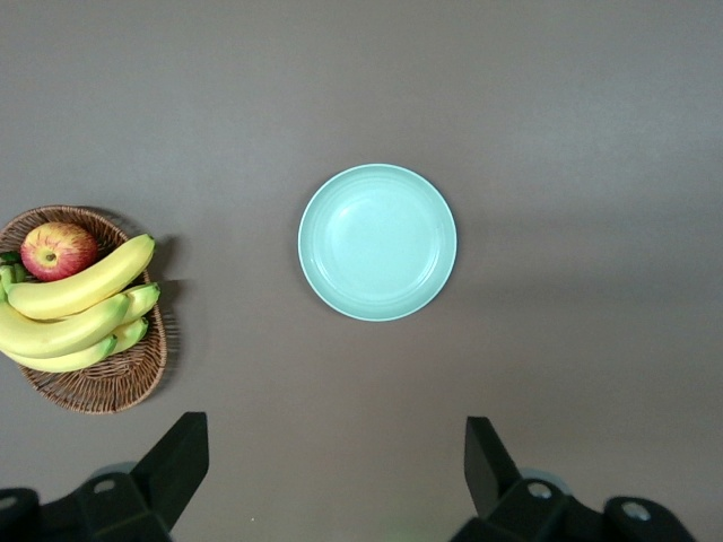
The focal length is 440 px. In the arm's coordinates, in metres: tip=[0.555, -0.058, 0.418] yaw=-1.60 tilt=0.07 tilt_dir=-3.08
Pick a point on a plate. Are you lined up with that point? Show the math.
Plate: pixel (377, 232)
Where the gripper would land: (355, 274)
Gap right in the picture ≈ 0.030 m
Gap up in the picture ≈ 0.056 m
Picture right, in the arm's axes = (cos(yaw), sin(yaw)) = (cos(-1.60), sin(-1.60)) = (-0.029, -1.000)
Picture up, in the arm's axes = (-sin(yaw), cos(yaw)) = (1.000, -0.029)
Move = gap right × picture right + gap up × picture up = 0.030 × (-0.029, -1.000) + 0.056 × (1.000, -0.029) = (0.055, -0.032) m
Target = tip + move = (0.555, -0.058) + (0.055, -0.032) = (0.610, -0.090) m
Distance to move = √(0.055² + (-0.032)²) = 0.064 m
Lined up (within 0.02 m)? 0.064 ≥ 0.02, so no
